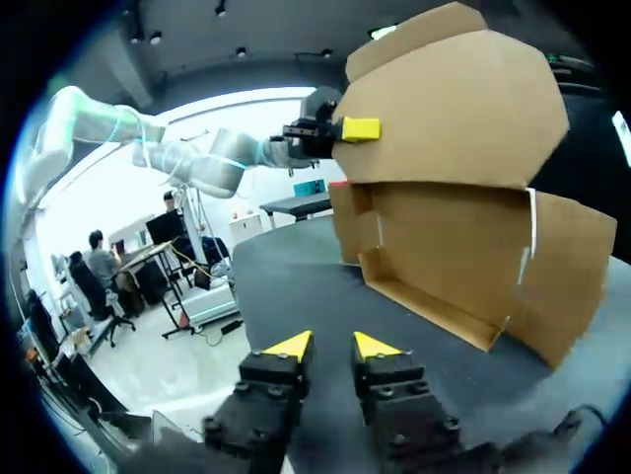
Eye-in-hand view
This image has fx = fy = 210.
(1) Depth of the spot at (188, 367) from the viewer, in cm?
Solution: About 101.3 centimeters
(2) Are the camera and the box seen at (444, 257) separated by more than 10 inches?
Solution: No
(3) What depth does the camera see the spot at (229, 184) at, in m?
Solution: About 0.372 meters
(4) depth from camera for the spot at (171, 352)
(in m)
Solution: About 1.149 meters
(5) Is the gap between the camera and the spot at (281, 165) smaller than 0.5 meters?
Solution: Yes
